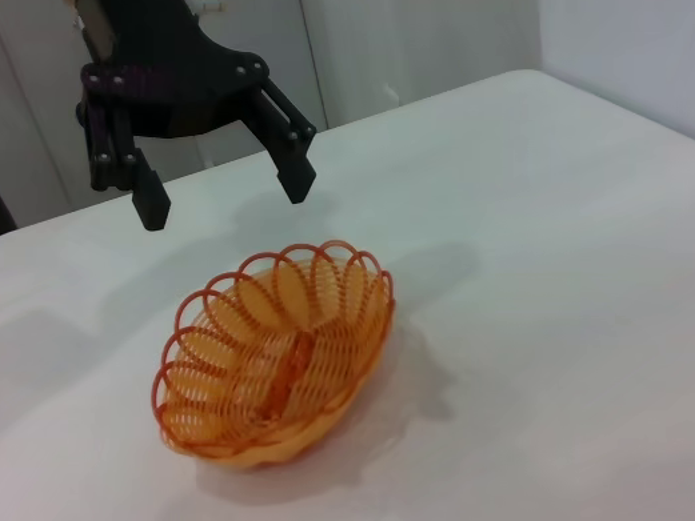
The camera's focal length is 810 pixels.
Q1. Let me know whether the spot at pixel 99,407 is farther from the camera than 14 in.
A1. yes

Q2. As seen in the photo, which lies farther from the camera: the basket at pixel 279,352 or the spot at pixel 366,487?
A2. the basket at pixel 279,352

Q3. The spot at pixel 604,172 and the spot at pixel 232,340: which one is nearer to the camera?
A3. the spot at pixel 232,340

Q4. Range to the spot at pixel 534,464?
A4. 16.7 in

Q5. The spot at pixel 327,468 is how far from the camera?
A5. 17.4 in

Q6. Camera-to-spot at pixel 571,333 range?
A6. 19.9 in

